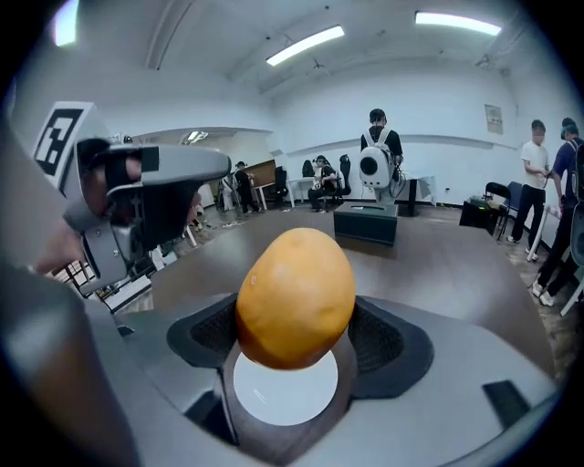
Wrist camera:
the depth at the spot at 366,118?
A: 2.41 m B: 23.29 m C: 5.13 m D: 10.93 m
A

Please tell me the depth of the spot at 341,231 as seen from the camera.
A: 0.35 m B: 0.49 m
B

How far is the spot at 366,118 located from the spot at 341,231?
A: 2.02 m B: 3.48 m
B

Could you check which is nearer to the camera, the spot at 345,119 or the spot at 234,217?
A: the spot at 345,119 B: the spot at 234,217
A

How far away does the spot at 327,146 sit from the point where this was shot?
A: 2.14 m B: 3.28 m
B

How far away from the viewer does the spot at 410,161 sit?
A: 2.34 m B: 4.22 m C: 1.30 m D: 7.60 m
A

